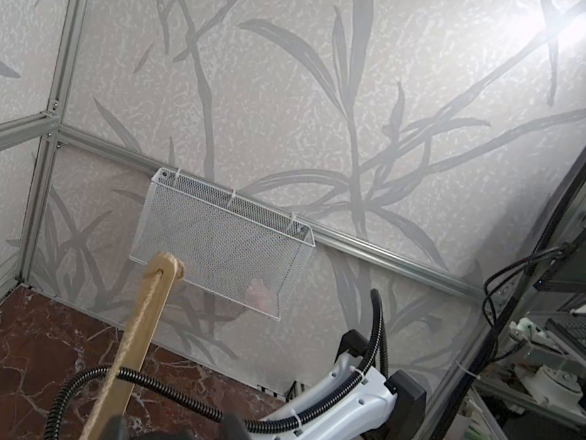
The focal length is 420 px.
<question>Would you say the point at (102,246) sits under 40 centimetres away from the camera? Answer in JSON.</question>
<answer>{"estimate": false}</answer>
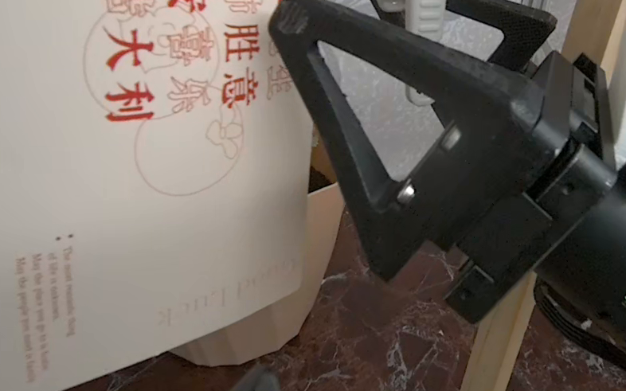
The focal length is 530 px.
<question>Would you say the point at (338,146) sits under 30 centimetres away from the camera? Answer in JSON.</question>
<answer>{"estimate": true}</answer>
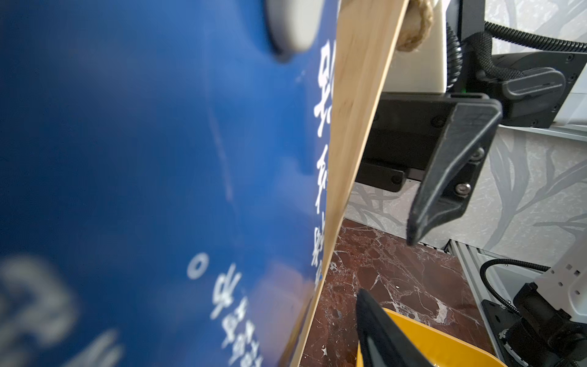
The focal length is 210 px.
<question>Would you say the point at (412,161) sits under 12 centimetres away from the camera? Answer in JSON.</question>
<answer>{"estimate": false}</answer>
